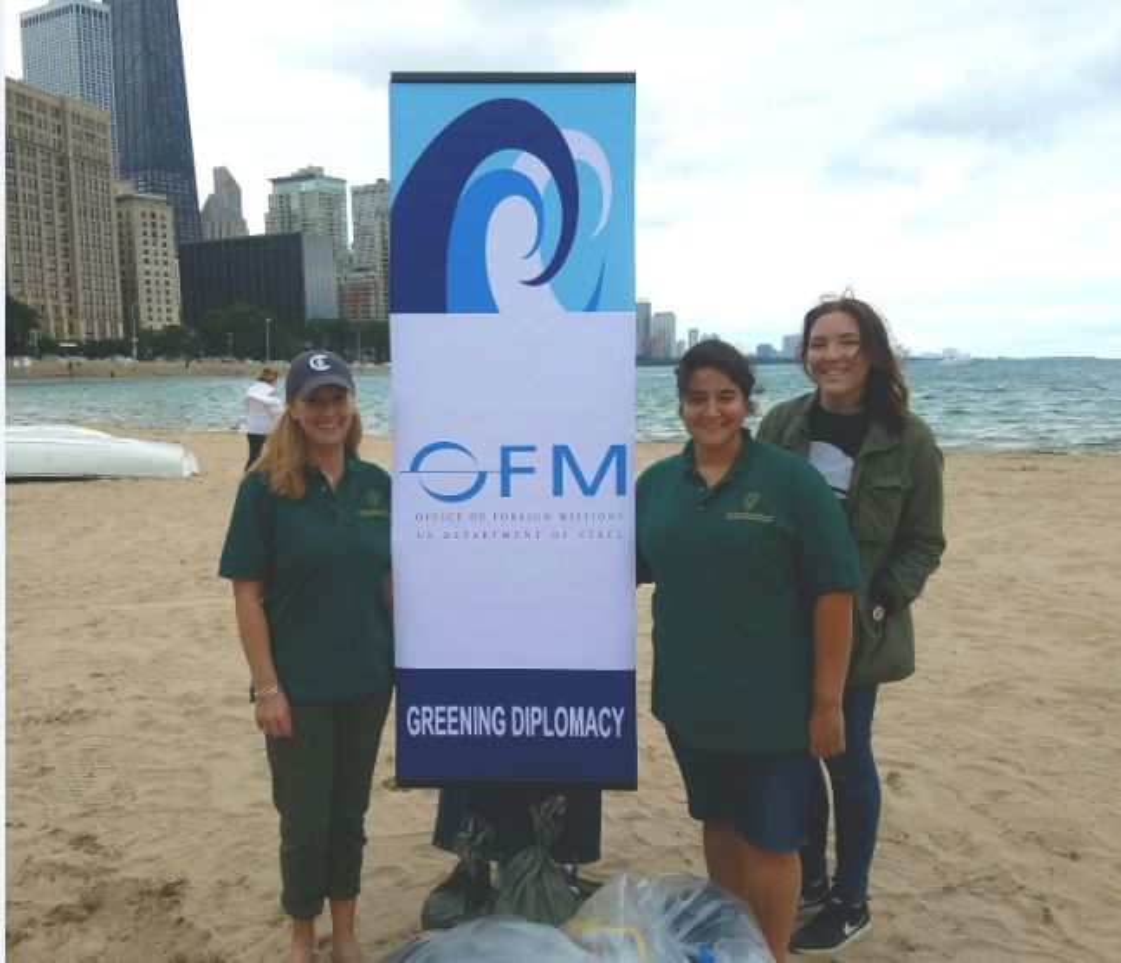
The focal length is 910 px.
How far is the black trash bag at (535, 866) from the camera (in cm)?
240.7
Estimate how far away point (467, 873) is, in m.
2.619
